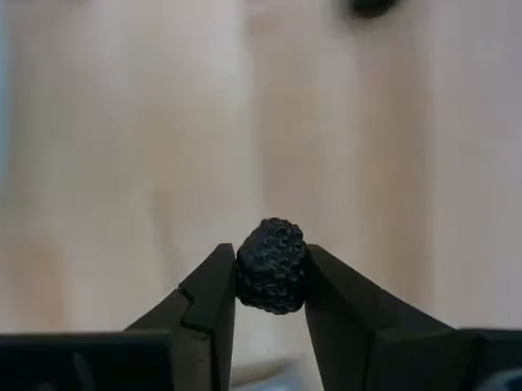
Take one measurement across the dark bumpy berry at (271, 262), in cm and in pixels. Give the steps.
True size ≈ 2.6 cm
Endpoints: (266, 311), (277, 218)
Size in the image = √((277 − 266)² + (311 − 218)²) = 94 px
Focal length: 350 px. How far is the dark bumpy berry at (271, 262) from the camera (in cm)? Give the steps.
Depth = focal length × true size ÷ size in the image = 350 × 2.6 ÷ 94 = 9.7 cm
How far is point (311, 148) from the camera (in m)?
0.190
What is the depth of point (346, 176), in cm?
19.4
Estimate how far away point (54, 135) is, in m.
0.173
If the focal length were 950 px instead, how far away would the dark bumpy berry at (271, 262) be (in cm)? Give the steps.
Depth = focal length × true size ÷ size in the image = 950 × 2.6 ÷ 94 = 26.3 cm
